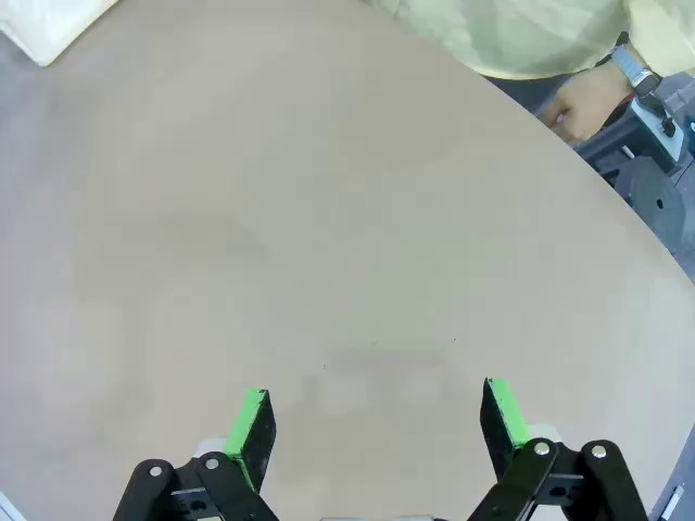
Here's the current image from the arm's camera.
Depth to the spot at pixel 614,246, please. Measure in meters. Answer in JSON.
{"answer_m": 0.291}

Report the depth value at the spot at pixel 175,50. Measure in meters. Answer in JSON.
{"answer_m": 0.282}

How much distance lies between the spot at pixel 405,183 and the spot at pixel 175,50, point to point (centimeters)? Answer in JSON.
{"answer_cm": 23.2}

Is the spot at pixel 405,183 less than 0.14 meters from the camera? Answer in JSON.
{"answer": false}

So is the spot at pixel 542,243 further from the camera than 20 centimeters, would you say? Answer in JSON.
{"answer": true}

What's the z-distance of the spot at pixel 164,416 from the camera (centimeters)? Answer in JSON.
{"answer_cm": 23.5}

